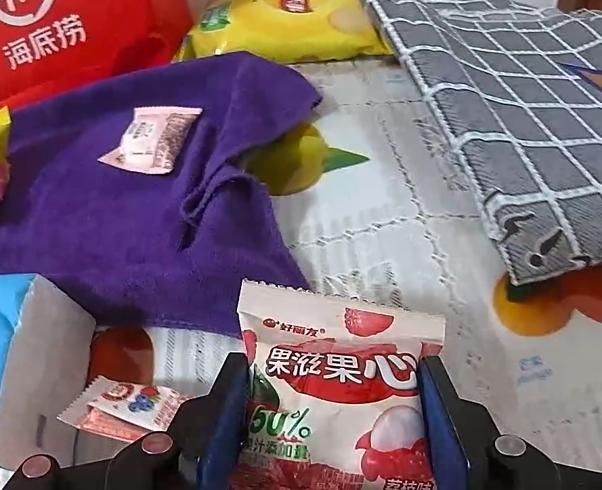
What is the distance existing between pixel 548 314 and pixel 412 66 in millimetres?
168

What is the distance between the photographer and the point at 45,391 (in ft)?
0.487

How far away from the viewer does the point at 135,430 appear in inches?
5.32

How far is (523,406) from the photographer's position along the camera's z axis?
146mm

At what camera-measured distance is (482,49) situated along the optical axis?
291 mm

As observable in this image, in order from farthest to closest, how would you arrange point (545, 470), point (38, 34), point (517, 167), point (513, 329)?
1. point (38, 34)
2. point (517, 167)
3. point (513, 329)
4. point (545, 470)

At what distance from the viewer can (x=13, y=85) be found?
12.22 inches

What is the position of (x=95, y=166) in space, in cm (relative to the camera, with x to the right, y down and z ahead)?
(-15.5, -6.0, 28.4)

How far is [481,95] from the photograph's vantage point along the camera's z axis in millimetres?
227

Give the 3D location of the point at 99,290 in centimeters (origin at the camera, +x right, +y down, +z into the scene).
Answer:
(-9.4, 2.0, 17.7)

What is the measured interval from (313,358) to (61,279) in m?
0.137

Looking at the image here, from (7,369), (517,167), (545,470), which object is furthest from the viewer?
(517,167)

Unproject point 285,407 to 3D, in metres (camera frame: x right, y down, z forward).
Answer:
(-0.004, 0.041, 0.100)

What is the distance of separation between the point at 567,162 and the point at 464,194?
0.210 feet

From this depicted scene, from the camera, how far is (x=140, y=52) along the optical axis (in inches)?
11.99

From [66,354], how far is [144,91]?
0.733 feet

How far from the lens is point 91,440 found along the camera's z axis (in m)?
0.163

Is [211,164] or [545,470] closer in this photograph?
[545,470]

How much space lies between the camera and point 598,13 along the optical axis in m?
0.307

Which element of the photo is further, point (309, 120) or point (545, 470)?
point (309, 120)

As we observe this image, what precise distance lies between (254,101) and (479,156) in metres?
0.145

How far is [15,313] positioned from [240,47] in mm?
268

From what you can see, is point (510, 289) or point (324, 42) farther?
point (324, 42)
